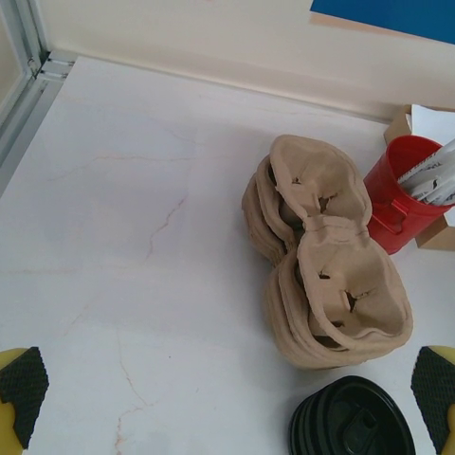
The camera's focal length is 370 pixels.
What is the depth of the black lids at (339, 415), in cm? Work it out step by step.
Real size ≈ 9.4 cm
Opposite edges: (292, 415), (403, 415)
Size in pixels = 403 − 292 = 111 px
Depth = focal length × real size / size in pixels = 370 × 9.4 / 111 = 31.3 cm
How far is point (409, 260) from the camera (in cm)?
46.8
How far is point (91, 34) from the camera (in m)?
0.56
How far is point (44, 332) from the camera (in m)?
0.36
